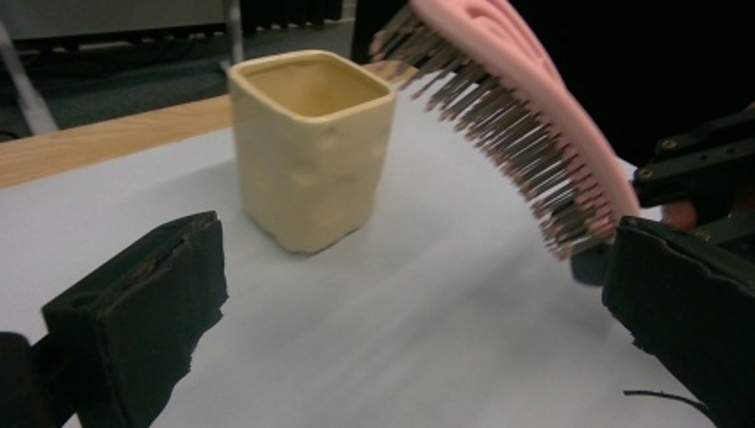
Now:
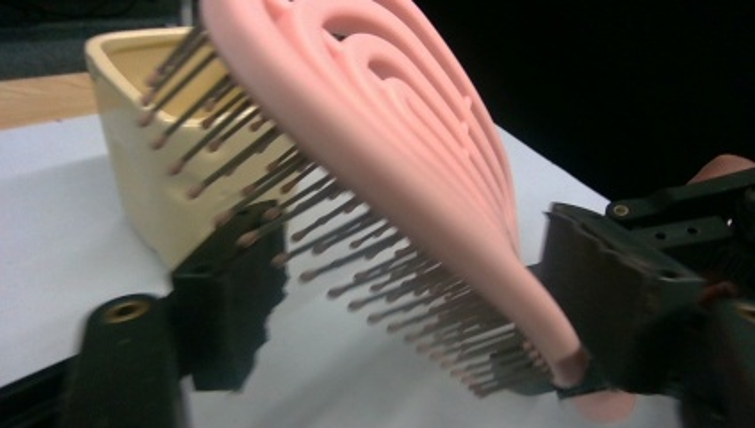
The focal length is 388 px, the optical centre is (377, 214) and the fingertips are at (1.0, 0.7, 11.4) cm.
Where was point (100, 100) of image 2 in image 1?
[236, 115]
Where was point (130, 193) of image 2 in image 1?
[254, 188]
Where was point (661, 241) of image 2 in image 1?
[704, 161]
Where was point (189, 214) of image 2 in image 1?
[311, 197]
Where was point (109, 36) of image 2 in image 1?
[241, 64]
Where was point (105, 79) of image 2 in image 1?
[248, 95]
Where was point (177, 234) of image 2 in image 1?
[296, 216]
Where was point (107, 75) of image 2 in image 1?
[250, 92]
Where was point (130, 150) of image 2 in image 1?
[260, 151]
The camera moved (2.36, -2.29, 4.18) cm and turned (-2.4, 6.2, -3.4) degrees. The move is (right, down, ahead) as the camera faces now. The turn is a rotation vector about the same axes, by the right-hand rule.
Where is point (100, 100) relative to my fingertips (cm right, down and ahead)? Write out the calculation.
Match in image 1: (236, 115)
Lens distortion: small
Without the rotation = (236, 115) rotated by (2.4, -6.2, 3.4) degrees = (191, 82)
Parallax in x = 191 − 100 = 91 px
Pixels from centre = 191 − 377 = -186 px
Depth = (focal length × move right − pixels from centre × move ahead) / parallax = (388 × 2.36 − (-186) × 4.18) / 91 = (915.68 − (-777.48)) / 91 = 1693.16 / 91 = 18.6 cm
Right of the camera = (x − centre x) × depth / focal length = (100 − 377) × 18.6 / 388 = -13.3 cm
Down from the camera = (y − centre y) × depth / focal length = (100 − 214) × 18.6 / 388 = -5.5 cm
Offset = (right, down, depth) − fingertips = (-13.3, -5.5, 18.6) − (1.0, 0.7, 11.4) = (-14.3, -6.2, 7.2) cm
Between the fingers? no
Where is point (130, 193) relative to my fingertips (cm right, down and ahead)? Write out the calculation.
Match in image 1: (254, 188)
Lens distortion: small
Without the rotation = (254, 188) rotated by (2.4, -6.2, 3.4) degrees = (208, 161)
Parallax in x = 208 − 130 = 78 px
Pixels from centre = 208 − 377 = -169 px
Depth = (focal length × move right − pixels from centre × move ahead) / parallax = (388 × 2.36 − (-169) × 4.18) / 78 = (915.68 − (-706.42)) / 78 = 1622.1 / 78 = 20.8 cm
Right of the camera = (x − centre x) × depth / focal length = (130 − 377) × 20.8 / 388 = -13.2 cm
Down from the camera = (y − centre y) × depth / focal length = (193 − 214) × 20.8 / 388 = -1.1 cm
Offset = (right, down, depth) − fingertips = (-13.2, -1.1, 20.8) − (1.0, 0.7, 11.4) = (-14.2, -1.8, 9.4) cm
Between the fingers? no
